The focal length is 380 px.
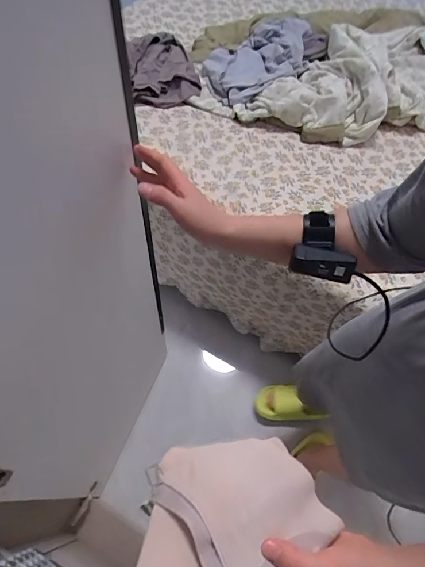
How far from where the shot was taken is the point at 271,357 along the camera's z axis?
4.755 feet

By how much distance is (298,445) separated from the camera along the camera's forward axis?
3.811 feet

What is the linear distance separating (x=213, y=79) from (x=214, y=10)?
47.4 cm

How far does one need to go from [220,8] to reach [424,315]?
1.43 m

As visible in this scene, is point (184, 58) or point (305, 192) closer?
point (305, 192)

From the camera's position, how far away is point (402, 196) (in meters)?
0.40

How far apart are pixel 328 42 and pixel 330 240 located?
1035 millimetres

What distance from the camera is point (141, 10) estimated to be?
1.37m

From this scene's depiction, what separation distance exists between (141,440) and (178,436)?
119 mm

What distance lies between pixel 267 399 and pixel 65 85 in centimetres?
100.0

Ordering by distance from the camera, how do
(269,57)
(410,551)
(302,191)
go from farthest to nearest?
1. (269,57)
2. (302,191)
3. (410,551)

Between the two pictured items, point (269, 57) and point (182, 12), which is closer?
point (269, 57)

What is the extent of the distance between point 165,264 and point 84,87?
0.70m

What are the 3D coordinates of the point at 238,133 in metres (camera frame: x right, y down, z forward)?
(0.078, -0.456, 1.151)

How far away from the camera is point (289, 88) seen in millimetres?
1101

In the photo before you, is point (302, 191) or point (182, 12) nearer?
point (302, 191)

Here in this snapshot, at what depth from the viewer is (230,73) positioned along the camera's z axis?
3.820ft

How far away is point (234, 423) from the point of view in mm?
1304

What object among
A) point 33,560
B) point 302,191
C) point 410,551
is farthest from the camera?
point 302,191

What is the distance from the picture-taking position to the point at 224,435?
127.7 centimetres

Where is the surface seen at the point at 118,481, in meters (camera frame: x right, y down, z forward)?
(-0.284, 0.596, 1.144)

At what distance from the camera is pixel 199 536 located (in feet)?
1.02

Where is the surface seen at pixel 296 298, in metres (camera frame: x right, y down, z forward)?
(0.229, 0.040, 1.040)
